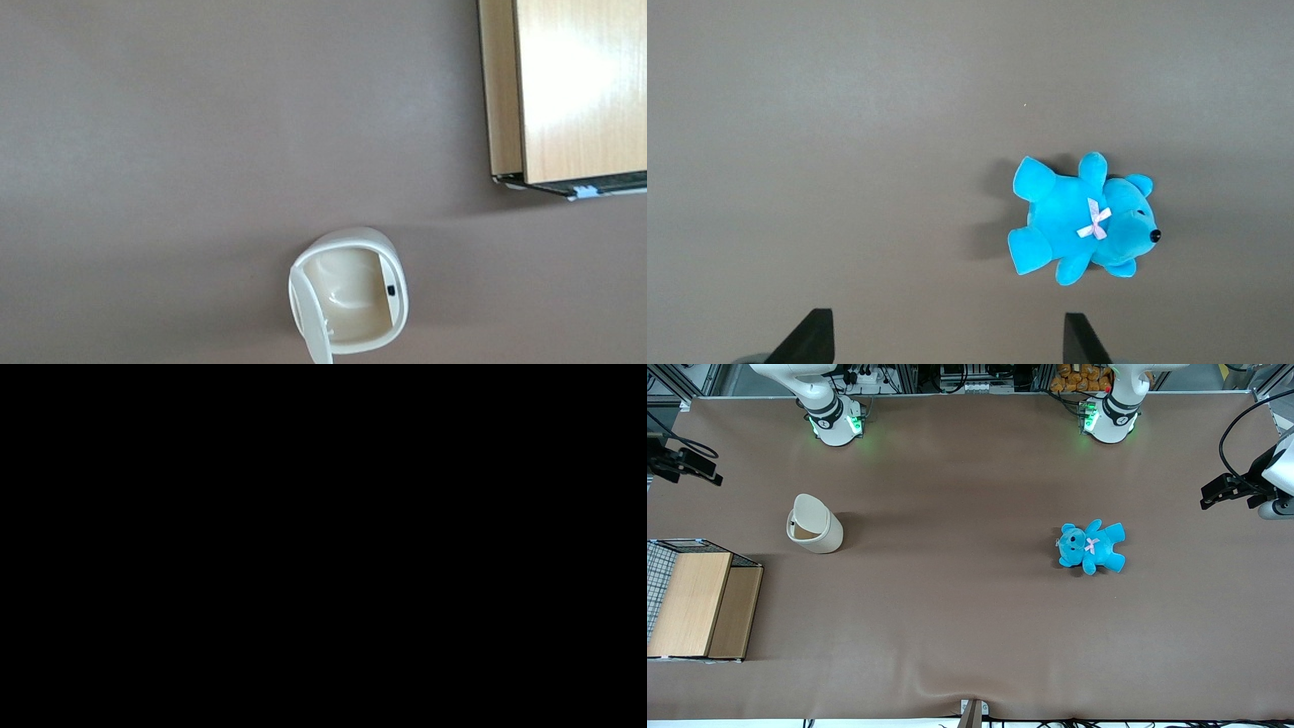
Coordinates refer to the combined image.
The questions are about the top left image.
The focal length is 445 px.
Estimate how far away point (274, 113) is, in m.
0.60
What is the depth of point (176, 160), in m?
0.62
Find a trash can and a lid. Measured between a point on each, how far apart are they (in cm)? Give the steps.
Trash can: at (351, 288), depth ≈ 54.9 cm
Lid: at (311, 331), depth ≈ 50.5 cm
Gap in the image plane ≈ 6.2 cm
Depth gap = 54.9 − 50.5 = 4.4 cm
Straight-line distance = √(gap in the image plane² + depth gap²) = √(6.2² + 4.4²) = 7.6 cm
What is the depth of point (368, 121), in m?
0.60
